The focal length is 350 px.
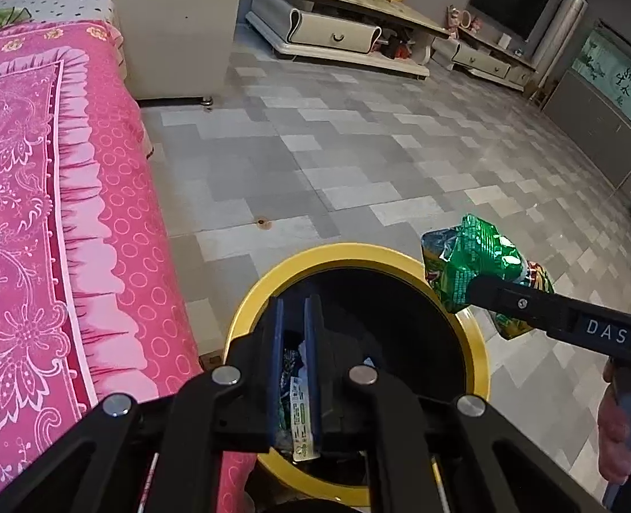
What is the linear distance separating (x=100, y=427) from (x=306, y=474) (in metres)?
0.25

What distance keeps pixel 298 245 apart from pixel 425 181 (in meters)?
0.74

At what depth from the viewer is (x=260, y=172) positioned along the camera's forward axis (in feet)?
3.70

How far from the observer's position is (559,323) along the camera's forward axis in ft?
0.43

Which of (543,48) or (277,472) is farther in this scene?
(543,48)

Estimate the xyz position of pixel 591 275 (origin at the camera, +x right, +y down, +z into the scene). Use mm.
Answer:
(1563, 157, 1535)

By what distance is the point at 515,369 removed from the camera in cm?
98.0

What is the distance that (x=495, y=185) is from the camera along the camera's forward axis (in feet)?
5.47

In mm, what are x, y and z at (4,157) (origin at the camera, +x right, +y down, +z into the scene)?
(-319, -91, 244)

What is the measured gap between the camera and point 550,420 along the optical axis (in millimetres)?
893

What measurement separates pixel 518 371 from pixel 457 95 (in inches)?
89.55

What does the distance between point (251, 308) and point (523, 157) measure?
250.5 centimetres

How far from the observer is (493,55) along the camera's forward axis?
3.09m

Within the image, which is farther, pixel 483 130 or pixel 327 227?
pixel 483 130

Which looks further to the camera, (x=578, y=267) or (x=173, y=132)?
(x=578, y=267)

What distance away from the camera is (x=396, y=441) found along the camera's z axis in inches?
2.46

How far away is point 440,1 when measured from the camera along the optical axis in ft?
8.25

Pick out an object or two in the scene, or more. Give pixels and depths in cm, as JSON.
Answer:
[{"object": "low TV stand", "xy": [339, 18], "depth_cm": 168.3}, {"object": "white bedside cabinet", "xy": [173, 18], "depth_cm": 89.2}]
